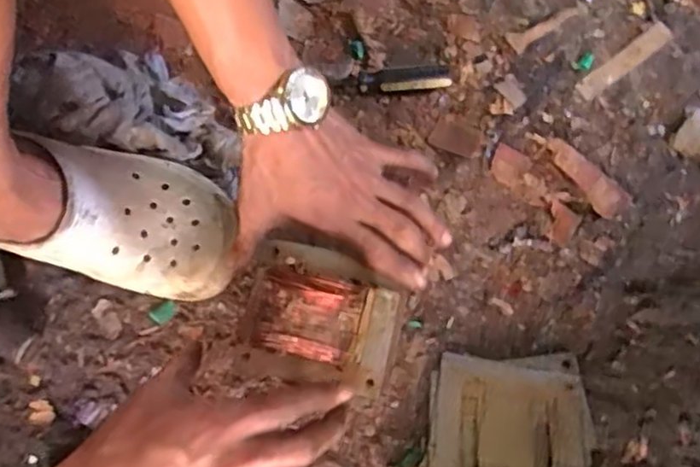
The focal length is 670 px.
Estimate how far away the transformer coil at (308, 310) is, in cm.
46.6
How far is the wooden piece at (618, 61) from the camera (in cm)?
62.9
